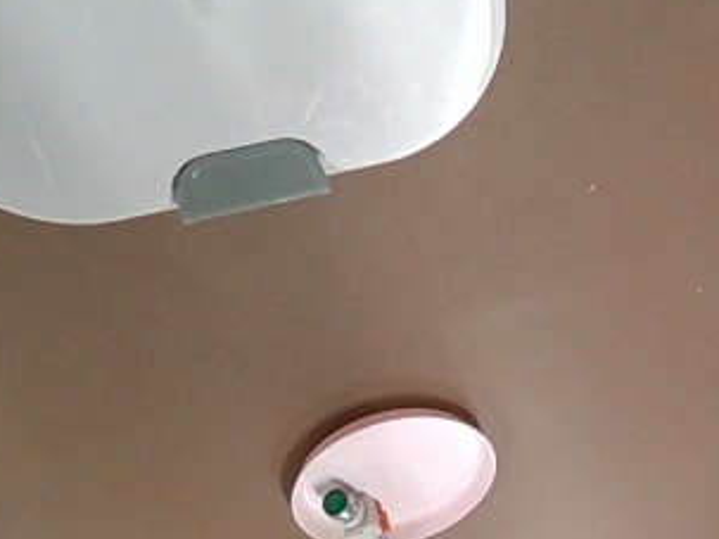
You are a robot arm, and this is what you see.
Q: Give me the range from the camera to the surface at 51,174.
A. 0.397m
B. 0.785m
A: A. 0.397m
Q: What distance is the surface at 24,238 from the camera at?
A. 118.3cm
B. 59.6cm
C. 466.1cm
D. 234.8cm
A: B. 59.6cm
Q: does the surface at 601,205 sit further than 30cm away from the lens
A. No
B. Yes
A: B. Yes
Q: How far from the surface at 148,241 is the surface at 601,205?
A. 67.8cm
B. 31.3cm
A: B. 31.3cm
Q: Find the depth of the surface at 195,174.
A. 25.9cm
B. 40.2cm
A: B. 40.2cm
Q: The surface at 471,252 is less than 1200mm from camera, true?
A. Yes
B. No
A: A. Yes
